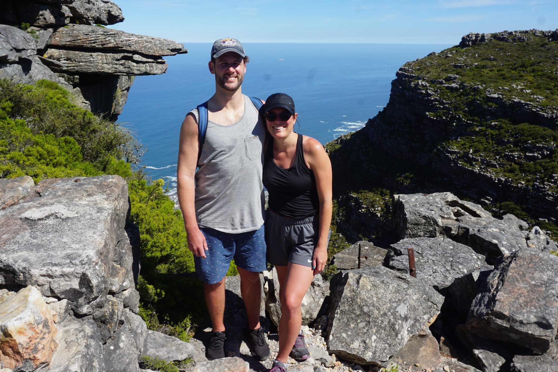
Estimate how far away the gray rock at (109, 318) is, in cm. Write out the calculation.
Edge pixels: (110, 295), (103, 342)
Real span ~ 39.8 cm
Apparent span = sqrt((110 - 103)**2 + (342 - 295)**2) = 48 px
Focal length ~ 350 px
Depth = focal length * real span / apparent span = 350 * 39.8 / 48 = 290.2 cm
